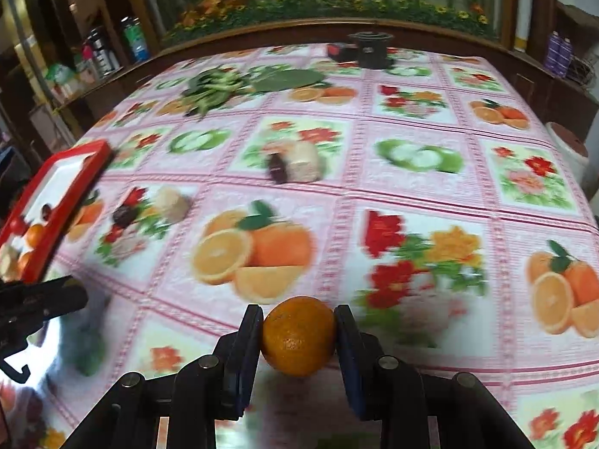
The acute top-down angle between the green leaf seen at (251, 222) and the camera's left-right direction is 5°.
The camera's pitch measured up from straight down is 39°.
